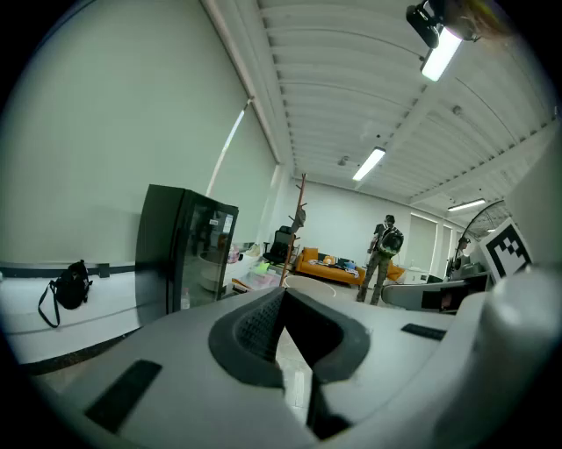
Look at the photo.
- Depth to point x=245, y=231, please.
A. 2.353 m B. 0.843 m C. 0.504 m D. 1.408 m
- A.
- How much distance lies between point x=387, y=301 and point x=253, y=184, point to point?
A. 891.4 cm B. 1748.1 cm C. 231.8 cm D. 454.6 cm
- C.
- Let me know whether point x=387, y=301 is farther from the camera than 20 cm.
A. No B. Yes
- A.
